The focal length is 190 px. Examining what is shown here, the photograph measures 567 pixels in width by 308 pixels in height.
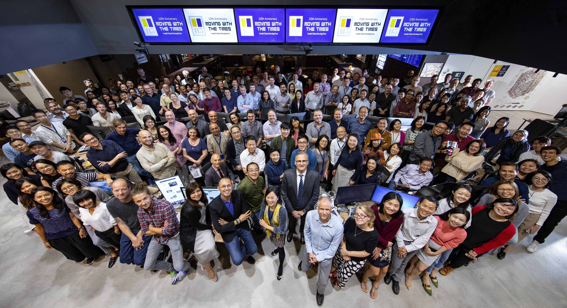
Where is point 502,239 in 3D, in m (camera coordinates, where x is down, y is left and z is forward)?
(1.21, -3.10, 2.65)

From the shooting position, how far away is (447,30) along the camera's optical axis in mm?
5148

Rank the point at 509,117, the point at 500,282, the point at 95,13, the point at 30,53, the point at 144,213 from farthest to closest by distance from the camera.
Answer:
the point at 509,117
the point at 95,13
the point at 30,53
the point at 500,282
the point at 144,213

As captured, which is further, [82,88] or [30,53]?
[82,88]

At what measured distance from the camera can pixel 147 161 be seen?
382 centimetres

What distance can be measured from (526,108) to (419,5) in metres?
9.90

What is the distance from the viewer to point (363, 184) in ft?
10.3

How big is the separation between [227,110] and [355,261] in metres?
5.55

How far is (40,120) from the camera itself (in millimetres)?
4352

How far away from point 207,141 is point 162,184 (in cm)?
149

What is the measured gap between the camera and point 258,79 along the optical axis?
751 centimetres

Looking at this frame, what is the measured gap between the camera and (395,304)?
2986 millimetres

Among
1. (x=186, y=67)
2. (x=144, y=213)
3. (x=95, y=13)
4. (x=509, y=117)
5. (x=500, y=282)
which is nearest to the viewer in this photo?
(x=144, y=213)

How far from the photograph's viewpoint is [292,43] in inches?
210

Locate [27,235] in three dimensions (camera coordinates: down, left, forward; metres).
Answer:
(1.72, 5.43, 3.96)

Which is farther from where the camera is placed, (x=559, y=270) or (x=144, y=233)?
(x=559, y=270)

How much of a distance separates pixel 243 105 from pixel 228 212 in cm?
391

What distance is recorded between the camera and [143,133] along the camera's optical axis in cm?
357

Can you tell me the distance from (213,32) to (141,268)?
18.8 feet

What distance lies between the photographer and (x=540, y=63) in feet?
10.3

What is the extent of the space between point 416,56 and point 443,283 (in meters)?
8.78

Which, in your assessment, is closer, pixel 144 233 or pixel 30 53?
pixel 144 233

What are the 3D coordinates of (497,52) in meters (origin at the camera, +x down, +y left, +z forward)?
(-2.33, -4.91, 4.28)
